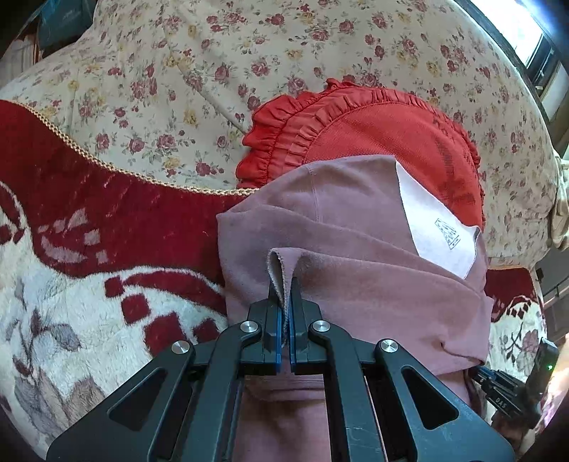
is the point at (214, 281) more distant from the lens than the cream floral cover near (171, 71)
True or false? False
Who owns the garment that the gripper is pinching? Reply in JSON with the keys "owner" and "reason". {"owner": null, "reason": "The photo can't tell who owns the garment."}
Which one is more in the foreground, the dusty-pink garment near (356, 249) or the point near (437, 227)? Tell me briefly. Going with the dusty-pink garment.
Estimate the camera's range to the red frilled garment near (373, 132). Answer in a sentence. The red frilled garment near (373, 132) sits about 7.7 inches away.
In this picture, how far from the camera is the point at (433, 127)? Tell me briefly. Close to 7.8 inches.
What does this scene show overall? A black gripper reaches over a surface covered with patterned fabrics and pinches a fold of a dusty-pink garment. A red item with a ruffled edge lies just behind it. Cream floral fabric and a plush dark red and white textile are spread around them.
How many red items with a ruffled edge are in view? There is one red item with a ruffled edge.
